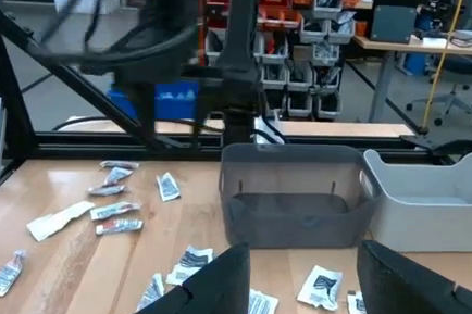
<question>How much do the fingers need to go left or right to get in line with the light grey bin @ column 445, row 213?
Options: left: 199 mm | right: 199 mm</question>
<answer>right: 199 mm</answer>
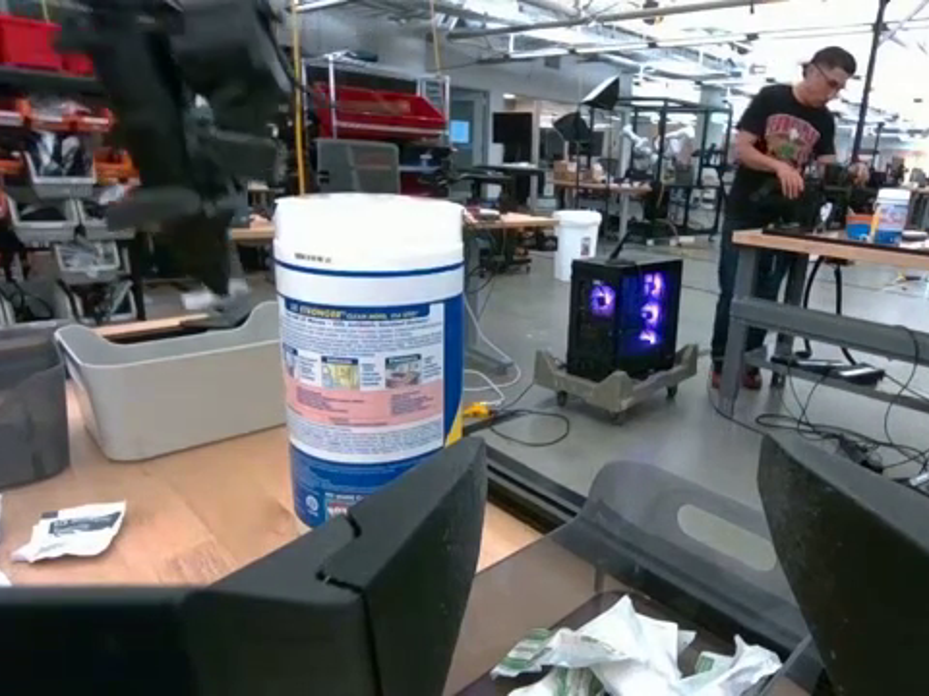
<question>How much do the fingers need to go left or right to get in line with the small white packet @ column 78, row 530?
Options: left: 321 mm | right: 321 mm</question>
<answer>left: 321 mm</answer>
